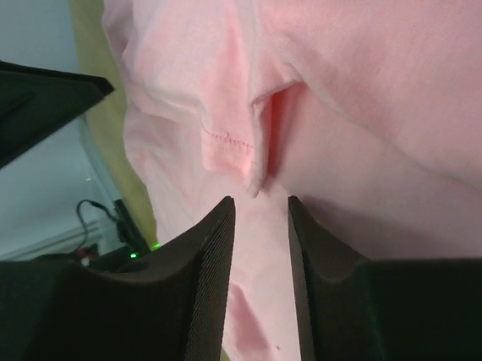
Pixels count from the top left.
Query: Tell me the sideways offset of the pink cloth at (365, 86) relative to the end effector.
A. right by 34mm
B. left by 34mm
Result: A.
